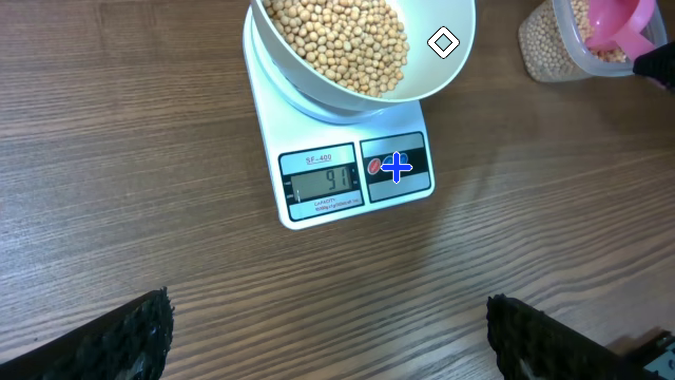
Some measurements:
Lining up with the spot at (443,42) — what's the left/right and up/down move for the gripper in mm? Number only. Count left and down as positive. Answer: -83, -59
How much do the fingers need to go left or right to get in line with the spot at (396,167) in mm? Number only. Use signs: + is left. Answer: -52
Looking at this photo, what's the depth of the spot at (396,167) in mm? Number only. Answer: 311
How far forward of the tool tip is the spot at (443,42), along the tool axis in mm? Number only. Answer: 224
